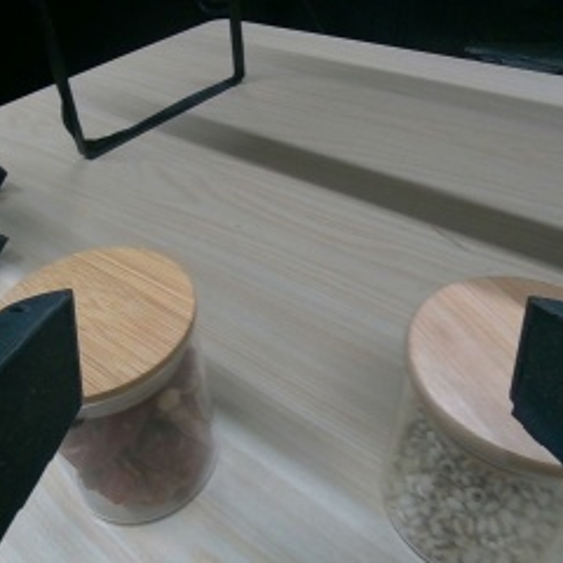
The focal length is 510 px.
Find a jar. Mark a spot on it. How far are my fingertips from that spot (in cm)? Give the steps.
Where the fingertips would meet: pixel (288, 310), depth ≈ 11.2 cm
Jar: pixel (139, 451), depth ≈ 16.5 cm
Forward = object depth - fingertip depth = 16.5 - 11.2 = 5.3 cm
Right of the fingertips ≈ -4.4 cm
Down from the fingertips ≈ 4.9 cm
Distance = sqrt(forward^2 + right^2 + down^2) = sqrt(5.3^2 + (-4.4)^2 + 4.9^2) = 8.5 cm
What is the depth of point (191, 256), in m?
0.319
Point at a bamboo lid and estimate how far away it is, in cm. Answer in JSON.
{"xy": [130, 285], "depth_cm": 17.1}
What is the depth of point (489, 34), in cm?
210.2
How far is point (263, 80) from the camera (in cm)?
52.7
